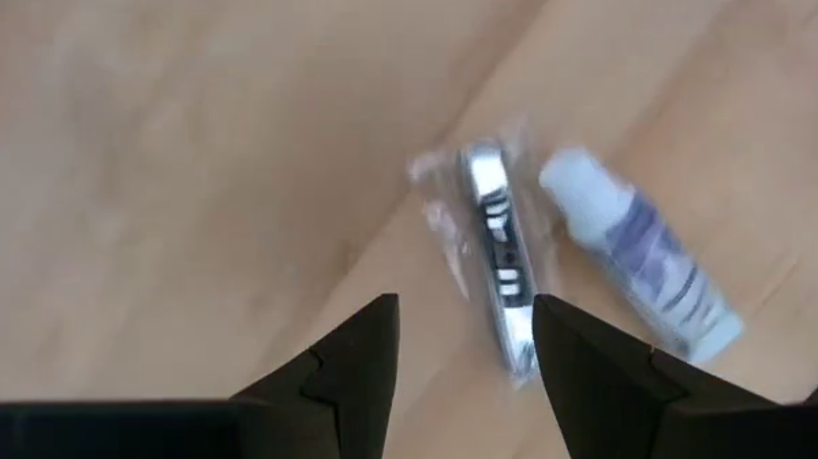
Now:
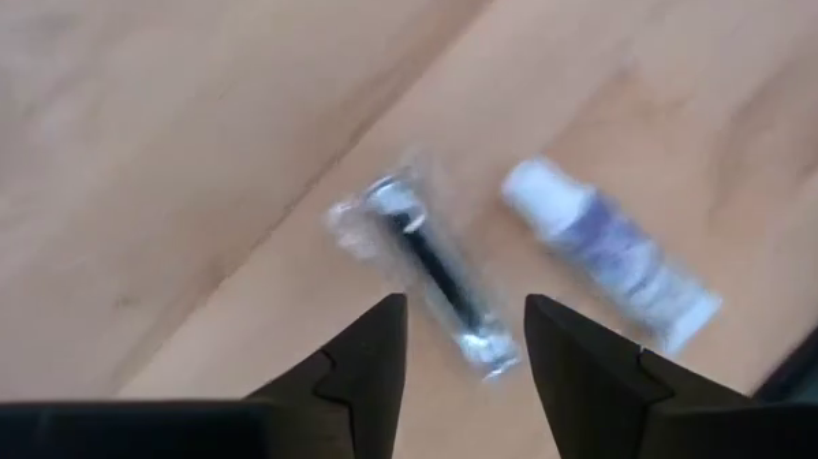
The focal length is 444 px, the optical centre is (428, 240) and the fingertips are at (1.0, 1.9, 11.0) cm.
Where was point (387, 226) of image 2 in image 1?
[476, 215]
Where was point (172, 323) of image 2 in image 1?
[309, 316]
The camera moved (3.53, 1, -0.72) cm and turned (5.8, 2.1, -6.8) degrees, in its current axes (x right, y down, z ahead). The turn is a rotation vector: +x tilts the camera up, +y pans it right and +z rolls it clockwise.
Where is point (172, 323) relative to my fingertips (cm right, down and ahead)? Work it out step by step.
In image 1: (309, 316)
Lens distortion: small
Corrected for the turn = (309, 316) rotated by (-5.8, -2.1, 6.8) degrees = (277, 348)
Disparity in x = 277 - 172 = 105 px
Pixels from centre = 277 - 428 = -151 px
Depth = (focal length × move right - pixels from centre × move ahead) / disparity = (444 × 3.53 - (-151) × (-0.72)) / 105 = (1567.32 - 108.72) / 105 = 1458.6 / 105 = 13.9 cm
Right of the camera = (x - centre x) × depth / focal length = (172 - 428) × 13.9 / 444 = -8.0 cm
Down from the camera = (y - centre y) × depth / focal length = (323 - 240) × 13.9 / 444 = 2.6 cm
Offset = (right, down, depth) - fingertips = (-8.0, 2.6, 13.9) - (1.0, 1.9, 11.0) = (-9.0, 0.7, 2.9) cm
Between the fingers? no
